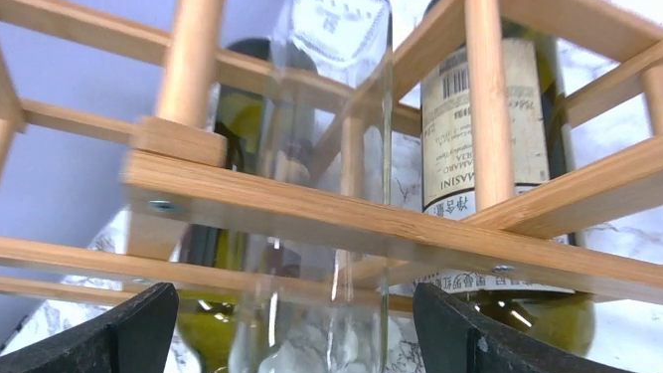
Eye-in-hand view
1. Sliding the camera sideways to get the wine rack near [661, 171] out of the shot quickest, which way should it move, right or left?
left
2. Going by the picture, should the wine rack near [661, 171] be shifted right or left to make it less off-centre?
left
